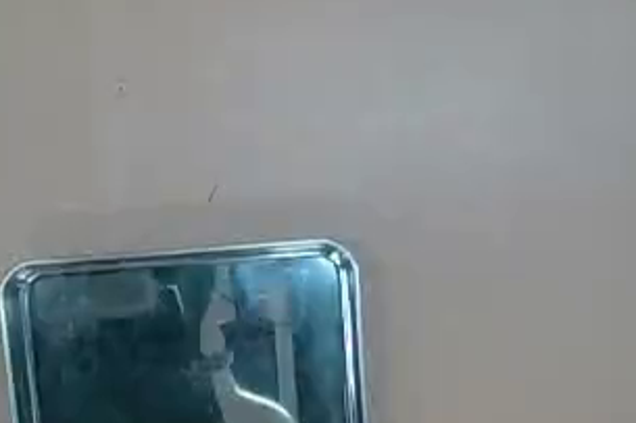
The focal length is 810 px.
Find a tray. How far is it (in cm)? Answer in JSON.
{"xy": [186, 380], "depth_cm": 61.4}
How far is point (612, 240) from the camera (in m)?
0.62
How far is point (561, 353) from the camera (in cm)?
62.5
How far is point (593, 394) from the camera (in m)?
0.63
